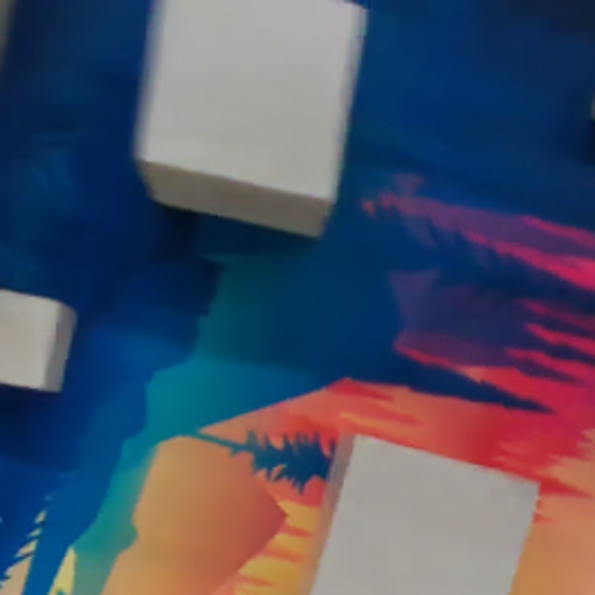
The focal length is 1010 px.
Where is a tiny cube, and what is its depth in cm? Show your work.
Position in the image: (14, 326)
Endpoints: (3, 382), (22, 294)
Span in pixels = √((22 - 3)² + (382 - 294)²) = 90 px
Real span ≈ 2.9 cm
Distance = focal length × real span / span in pixels = 1010 × 2.9 / 90 = 32.5 cm
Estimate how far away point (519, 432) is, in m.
0.370
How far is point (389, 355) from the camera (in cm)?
36.6
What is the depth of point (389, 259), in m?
0.366
